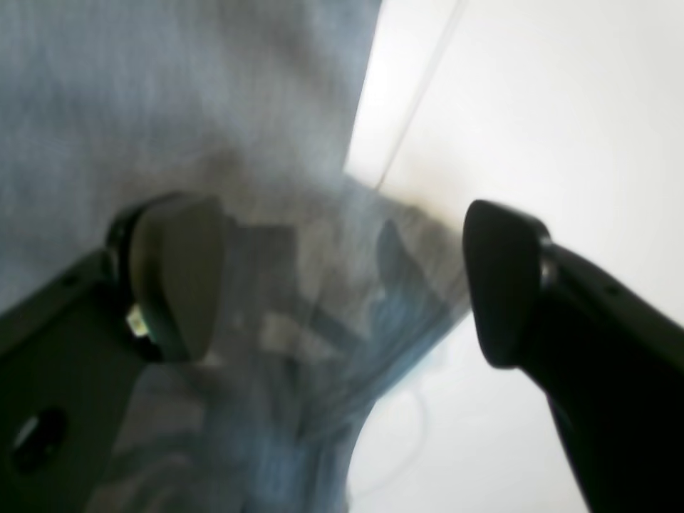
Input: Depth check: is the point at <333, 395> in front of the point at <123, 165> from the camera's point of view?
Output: Nope.
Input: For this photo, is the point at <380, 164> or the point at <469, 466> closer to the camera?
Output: The point at <380, 164>.
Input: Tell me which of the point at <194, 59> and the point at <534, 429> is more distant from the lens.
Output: The point at <534, 429>.
